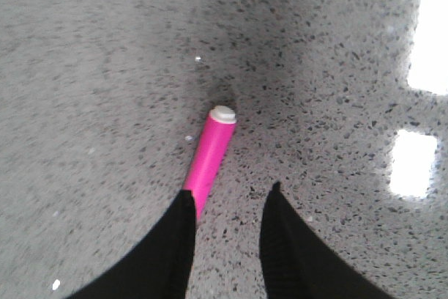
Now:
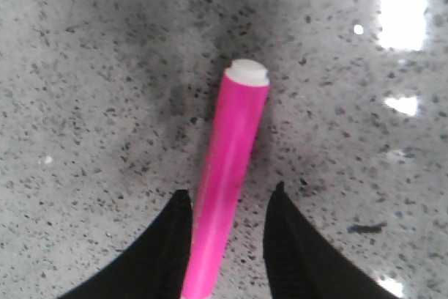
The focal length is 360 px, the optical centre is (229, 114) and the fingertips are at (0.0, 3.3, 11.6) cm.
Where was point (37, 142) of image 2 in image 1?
[87, 138]
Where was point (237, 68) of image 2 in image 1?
[217, 111]
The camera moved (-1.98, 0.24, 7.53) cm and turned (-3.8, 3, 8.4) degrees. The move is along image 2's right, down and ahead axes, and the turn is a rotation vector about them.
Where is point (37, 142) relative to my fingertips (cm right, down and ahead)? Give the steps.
Match in image 1: (87, 138)
Lens distortion: small
With the camera's turn undone = (87, 138) rotated by (3.8, -3, -8.4) degrees = (69, 137)
Disparity in x = 69 − 37 = 32 px
Pixels from centre = 69 − 229 = -160 px
Depth = (focal length × move right − pixels from centre × move ahead) ÷ disparity = (360 × (-1.98) − (-160) × 7.53) ÷ 32 = (-712.8 − (-1204.8)) ÷ 32 = 492 ÷ 32 = 15.4 cm
Right of the camera = (x − centre x) × depth ÷ focal length = (37 − 229) × 15.4 ÷ 360 = -8.2 cm
Down from the camera = (y − centre y) × depth ÷ focal length = (142 − 114) × 15.4 ÷ 360 = 1.2 cm
Offset = (right, down, depth) − fingertips = (-8.2, 1.2, 15.4) − (0.0, 3.3, 11.6) = (-8.2, -2.1, 3.8) cm
Between the fingers? no
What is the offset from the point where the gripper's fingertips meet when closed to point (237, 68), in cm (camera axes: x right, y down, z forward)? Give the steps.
Match in image 1: (217, 111)
Lens distortion: small
With the camera's turn undone = (217, 111) rotated by (3.8, -3, -8.4) degrees = (196, 90)
Disparity in x = 196 − 237 = -41 px
Pixels from centre = 196 − 229 = -33 px
Depth = (focal length × move right − pixels from centre × move ahead) ÷ disparity = (360 × (-1.98) − (-33) × 7.53) ÷ (-41) = (-712.8 − (-248.49)) ÷ (-41) = -464.31 ÷ (-41) = 11.3 cm
Right of the camera = (x − centre x) × depth ÷ focal length = (237 − 229) × 11.3 ÷ 360 = 0.3 cm
Down from the camera = (y − centre y) × depth ÷ focal length = (68 − 114) × 11.3 ÷ 360 = -1.4 cm
Offset = (right, down, depth) − fingertips = (0.3, -1.4, 11.3) − (0.0, 3.3, 11.6) = (0.3, -4.7, -0.3) cm
Between the fingers? no
